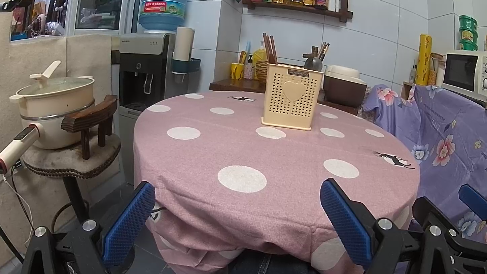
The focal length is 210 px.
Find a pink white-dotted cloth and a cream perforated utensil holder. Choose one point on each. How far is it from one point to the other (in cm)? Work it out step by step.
Pink white-dotted cloth: pixel (236, 182), depth ≈ 27.9 cm
Cream perforated utensil holder: pixel (291, 90), depth ≈ 49.2 cm
Offset across the image ≈ 21.2 cm
Depth offset = 49.2 - 27.9 = 21.3 cm
Distance = sqrt(offset across the image^2 + depth offset^2) = sqrt(21.2^2 + 21.3^2) = 30.1 cm
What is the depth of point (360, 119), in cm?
71.8
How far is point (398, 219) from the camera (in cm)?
23.6
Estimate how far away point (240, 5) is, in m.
1.31
